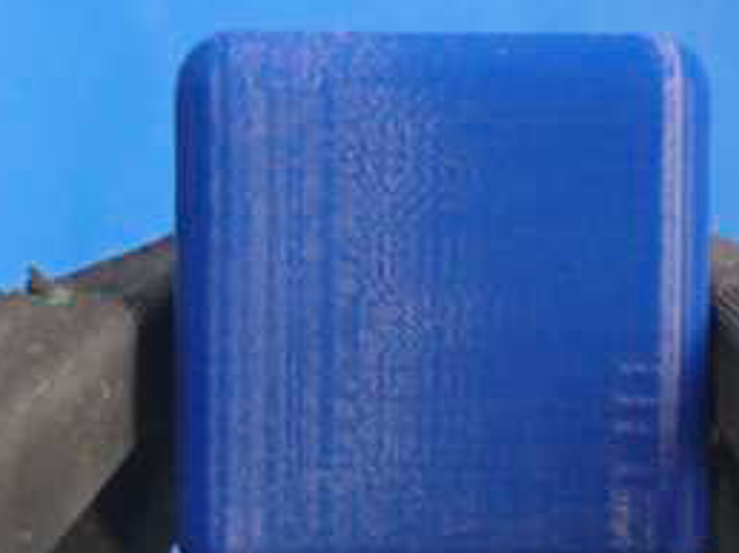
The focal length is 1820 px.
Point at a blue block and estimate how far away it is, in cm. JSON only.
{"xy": [439, 236], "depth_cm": 12.7}
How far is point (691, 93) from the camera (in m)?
0.128
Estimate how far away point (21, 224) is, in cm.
34.1
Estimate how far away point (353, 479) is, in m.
0.127
